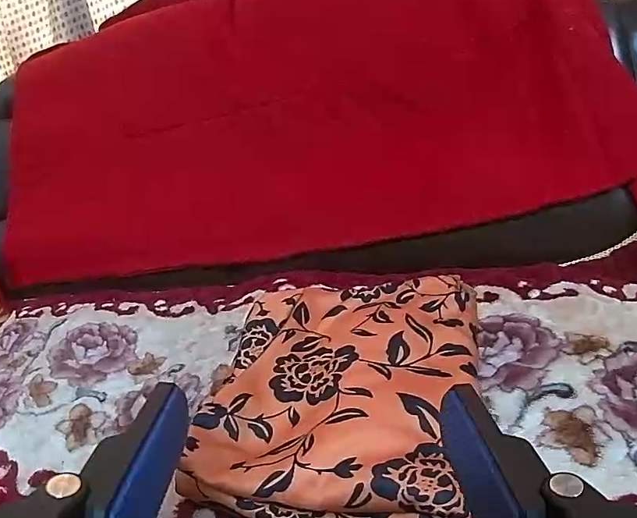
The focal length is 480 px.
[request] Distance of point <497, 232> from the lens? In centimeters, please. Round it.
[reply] About 59 cm
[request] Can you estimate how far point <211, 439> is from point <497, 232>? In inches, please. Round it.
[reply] About 17 in
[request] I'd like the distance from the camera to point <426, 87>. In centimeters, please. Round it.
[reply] About 63 cm
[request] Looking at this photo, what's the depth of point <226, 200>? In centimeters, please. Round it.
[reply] About 73 cm
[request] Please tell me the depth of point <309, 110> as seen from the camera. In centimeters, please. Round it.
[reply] About 70 cm
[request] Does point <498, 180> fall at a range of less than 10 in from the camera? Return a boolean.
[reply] False
